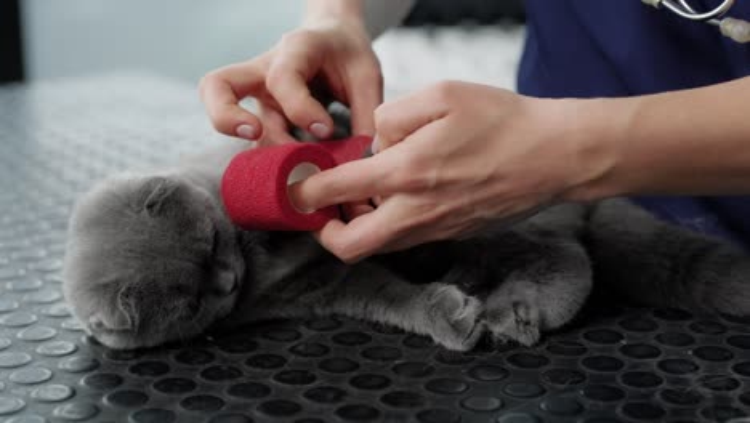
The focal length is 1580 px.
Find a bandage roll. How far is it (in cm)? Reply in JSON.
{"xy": [271, 188], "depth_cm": 83.0}
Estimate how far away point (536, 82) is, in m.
1.096
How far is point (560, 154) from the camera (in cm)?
79.4
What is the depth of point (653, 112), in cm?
78.9
